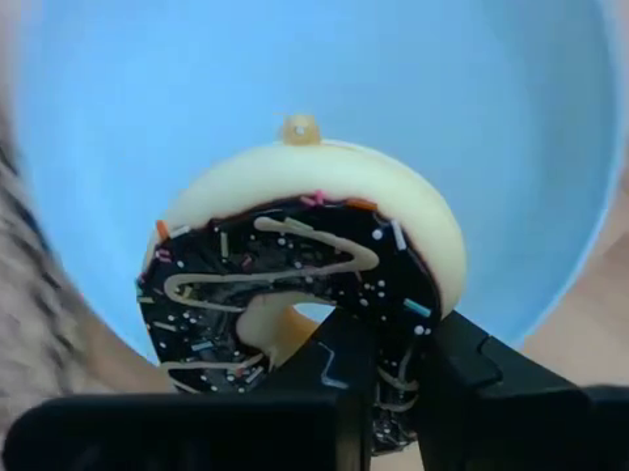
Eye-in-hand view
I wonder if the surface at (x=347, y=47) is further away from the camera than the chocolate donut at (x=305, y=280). yes
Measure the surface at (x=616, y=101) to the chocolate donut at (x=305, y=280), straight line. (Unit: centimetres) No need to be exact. about 10 cm
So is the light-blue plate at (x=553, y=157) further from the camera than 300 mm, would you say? no
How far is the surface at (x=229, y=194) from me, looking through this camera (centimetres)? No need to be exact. about 8 cm
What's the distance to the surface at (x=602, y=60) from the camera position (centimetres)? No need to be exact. about 11 cm
